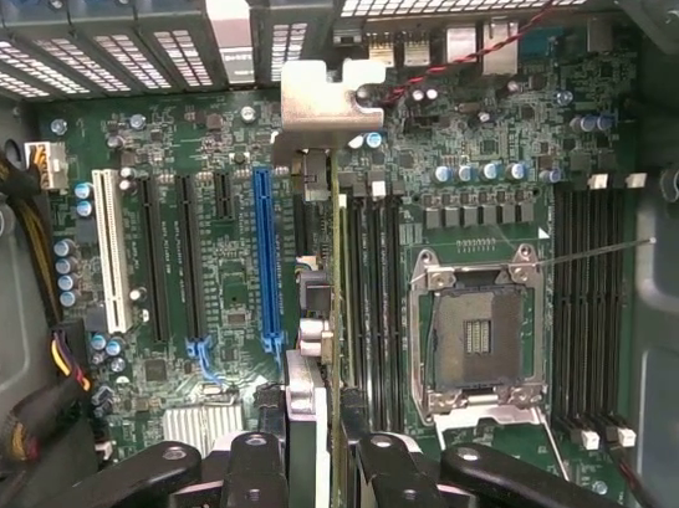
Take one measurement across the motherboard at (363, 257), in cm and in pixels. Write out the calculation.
Physical size ≈ 31.8 cm
Edges: (55, 244), (631, 269)
Size in pixels = √((631 − 55)² + (269 − 244)²) = 577 px
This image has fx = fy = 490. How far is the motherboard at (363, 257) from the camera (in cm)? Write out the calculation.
Distance from the camera = focal length × physical size ÷ size in pixels = 490 × 31.8 ÷ 577 = 27.0 cm
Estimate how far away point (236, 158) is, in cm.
25.8
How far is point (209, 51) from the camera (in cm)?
19.1
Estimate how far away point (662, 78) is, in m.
0.249
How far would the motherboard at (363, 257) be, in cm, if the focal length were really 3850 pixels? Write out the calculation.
Distance from the camera = focal length × physical size ÷ size in pixels = 3850 × 31.8 ÷ 577 = 212.2 cm
